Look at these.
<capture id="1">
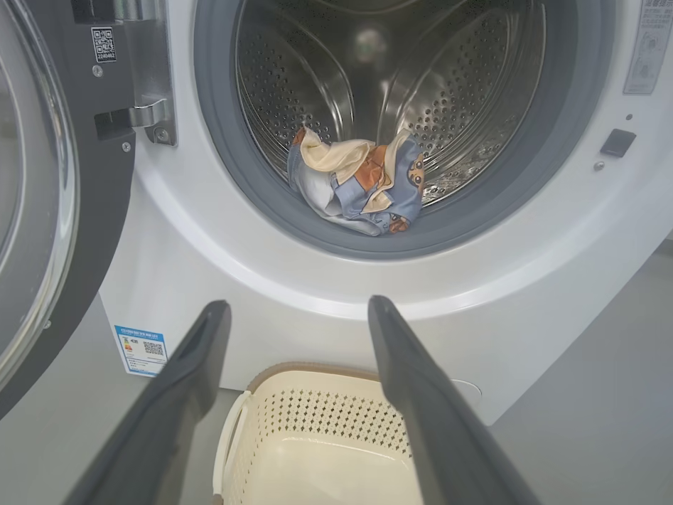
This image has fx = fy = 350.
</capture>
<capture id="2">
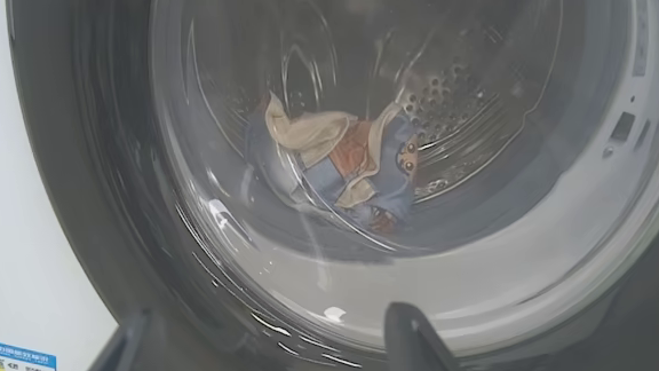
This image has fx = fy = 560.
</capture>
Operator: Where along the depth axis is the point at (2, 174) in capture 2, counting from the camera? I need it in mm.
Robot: 405 mm.
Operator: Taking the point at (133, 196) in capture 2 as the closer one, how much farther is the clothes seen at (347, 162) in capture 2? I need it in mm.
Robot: 107 mm.
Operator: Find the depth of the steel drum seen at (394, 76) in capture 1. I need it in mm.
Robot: 571 mm.
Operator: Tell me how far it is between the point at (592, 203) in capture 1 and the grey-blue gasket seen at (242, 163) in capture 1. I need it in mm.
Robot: 320 mm.
